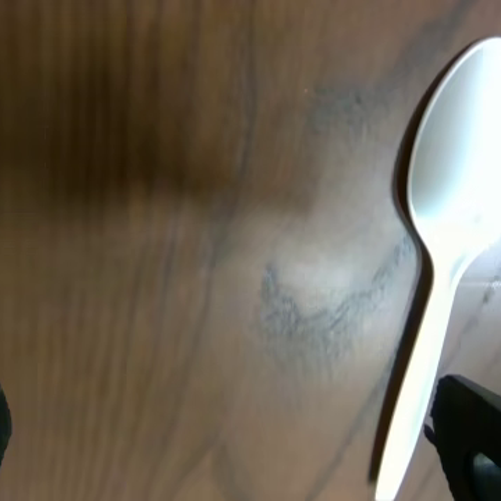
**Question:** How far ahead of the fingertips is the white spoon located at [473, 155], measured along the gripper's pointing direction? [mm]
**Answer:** About 61 millimeters, forward only.

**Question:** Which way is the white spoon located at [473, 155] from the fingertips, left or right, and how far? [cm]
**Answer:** Roughly 7.8 centimeters to the right for the white spoon located at [473, 155].

